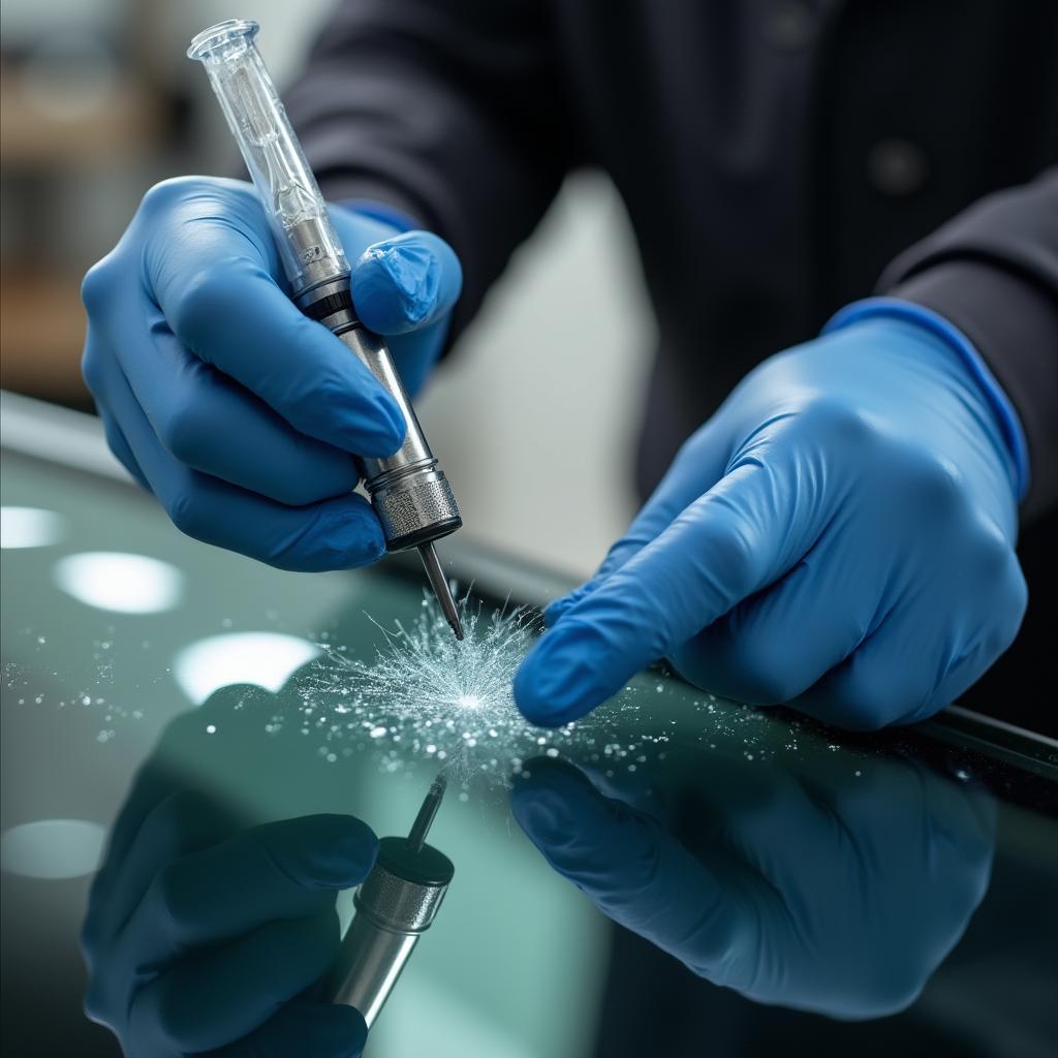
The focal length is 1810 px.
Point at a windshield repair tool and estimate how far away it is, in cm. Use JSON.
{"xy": [327, 290], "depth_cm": 49.4}
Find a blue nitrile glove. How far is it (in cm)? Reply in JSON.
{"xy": [814, 539], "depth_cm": 47.8}
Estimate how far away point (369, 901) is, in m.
0.395
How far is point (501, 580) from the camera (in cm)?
56.1
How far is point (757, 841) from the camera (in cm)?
42.6
